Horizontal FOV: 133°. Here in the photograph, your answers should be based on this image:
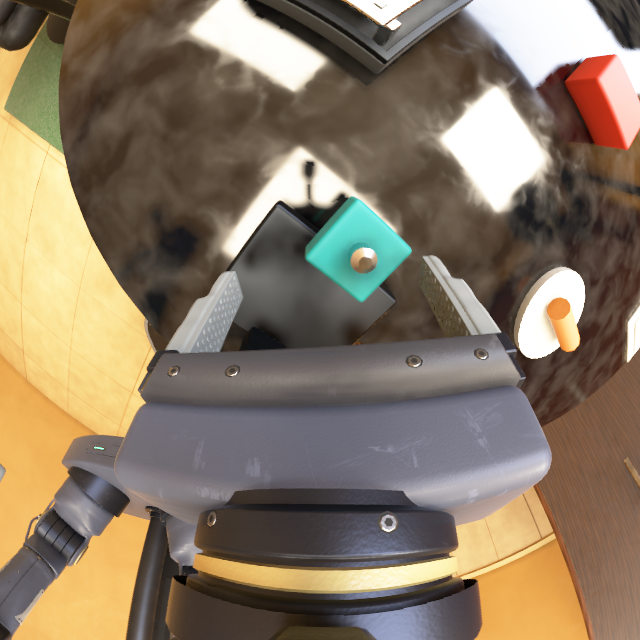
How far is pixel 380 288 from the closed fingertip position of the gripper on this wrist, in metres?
0.060

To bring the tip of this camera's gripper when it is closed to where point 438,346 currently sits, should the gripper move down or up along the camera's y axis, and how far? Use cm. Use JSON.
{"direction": "down", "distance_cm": 3.4}

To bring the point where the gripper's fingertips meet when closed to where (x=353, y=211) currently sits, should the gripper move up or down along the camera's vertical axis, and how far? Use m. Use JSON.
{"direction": "up", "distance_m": 0.037}

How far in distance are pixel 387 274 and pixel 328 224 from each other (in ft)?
0.162

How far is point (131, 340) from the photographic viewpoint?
3.833 feet

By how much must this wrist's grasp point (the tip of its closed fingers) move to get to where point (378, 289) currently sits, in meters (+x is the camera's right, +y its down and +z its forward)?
(0.039, 0.003, 0.044)

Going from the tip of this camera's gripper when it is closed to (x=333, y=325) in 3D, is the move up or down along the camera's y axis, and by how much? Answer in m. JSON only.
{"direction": "down", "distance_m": 0.030}

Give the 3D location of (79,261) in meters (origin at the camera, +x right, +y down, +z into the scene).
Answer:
(-1.140, -0.277, 0.934)

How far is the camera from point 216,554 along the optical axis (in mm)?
35

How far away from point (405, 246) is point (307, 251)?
0.203 feet

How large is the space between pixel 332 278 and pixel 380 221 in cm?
4.7

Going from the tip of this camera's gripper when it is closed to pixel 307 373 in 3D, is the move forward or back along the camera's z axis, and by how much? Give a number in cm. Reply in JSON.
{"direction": "back", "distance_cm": 9.0}

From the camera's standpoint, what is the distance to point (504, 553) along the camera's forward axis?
96.1 cm

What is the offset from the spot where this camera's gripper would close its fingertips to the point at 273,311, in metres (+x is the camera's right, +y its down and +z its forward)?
(-0.041, 0.019, 0.050)

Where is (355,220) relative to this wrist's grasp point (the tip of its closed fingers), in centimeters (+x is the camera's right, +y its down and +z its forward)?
(1.6, -3.2, -0.8)

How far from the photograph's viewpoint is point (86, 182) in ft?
0.528

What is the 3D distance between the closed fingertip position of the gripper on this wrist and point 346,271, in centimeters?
1.5

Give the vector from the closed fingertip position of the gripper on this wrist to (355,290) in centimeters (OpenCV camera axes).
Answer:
(1.8, 0.7, 1.5)

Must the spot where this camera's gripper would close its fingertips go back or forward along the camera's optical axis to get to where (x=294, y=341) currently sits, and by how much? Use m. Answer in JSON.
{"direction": "forward", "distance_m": 0.065}

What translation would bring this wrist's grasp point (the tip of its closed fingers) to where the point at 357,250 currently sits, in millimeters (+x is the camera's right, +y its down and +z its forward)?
(16, -13, -11)
